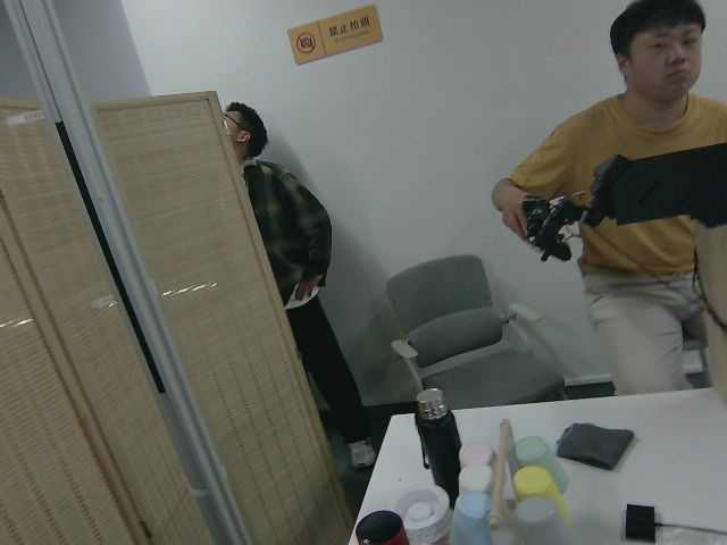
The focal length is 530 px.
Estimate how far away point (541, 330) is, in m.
2.38
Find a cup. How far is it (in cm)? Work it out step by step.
Pixel: (382, 527)
Edges: (356, 527), (403, 527)
Span in pixels = 403 - 356 = 47 px
Real span ≈ 6.2 cm
Depth = focal length × real span / span in pixels = 530 × 6.2 / 47 = 69.9 cm
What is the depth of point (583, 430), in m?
1.07
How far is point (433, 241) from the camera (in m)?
2.33
